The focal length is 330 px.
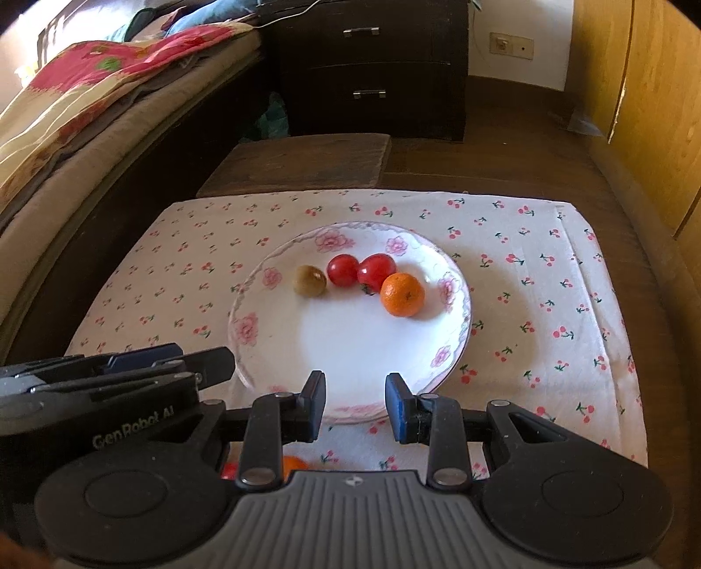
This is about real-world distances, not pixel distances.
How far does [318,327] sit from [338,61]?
2.700 feet

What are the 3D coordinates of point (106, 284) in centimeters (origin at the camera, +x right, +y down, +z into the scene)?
(-33.0, -2.6, 34.5)

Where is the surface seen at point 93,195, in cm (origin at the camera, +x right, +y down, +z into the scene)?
(-38.6, -16.2, 35.1)

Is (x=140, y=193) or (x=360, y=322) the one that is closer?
(x=360, y=322)

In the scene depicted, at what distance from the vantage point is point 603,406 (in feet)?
0.610

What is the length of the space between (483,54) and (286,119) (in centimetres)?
79.0

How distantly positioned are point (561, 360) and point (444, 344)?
0.101m

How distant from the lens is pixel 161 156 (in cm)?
45.8

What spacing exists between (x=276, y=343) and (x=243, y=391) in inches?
1.91

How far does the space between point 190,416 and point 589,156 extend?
124.6 centimetres

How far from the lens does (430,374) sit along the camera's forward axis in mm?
208

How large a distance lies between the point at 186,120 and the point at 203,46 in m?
0.195

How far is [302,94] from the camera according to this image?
2.674 ft

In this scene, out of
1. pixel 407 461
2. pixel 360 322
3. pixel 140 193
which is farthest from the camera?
pixel 140 193

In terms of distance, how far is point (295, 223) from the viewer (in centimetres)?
36.4

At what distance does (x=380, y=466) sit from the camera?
0.658 feet

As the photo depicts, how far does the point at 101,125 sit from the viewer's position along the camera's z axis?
33.6 cm

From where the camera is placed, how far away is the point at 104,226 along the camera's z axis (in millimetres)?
364

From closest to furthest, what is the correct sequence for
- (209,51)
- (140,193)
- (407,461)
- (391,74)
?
(407,461)
(140,193)
(209,51)
(391,74)

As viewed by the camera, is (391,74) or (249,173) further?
(391,74)

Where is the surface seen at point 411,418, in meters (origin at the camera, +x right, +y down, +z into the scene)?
(0.018, 0.036, 0.099)

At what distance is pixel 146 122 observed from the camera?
405 mm

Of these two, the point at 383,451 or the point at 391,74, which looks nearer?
the point at 383,451
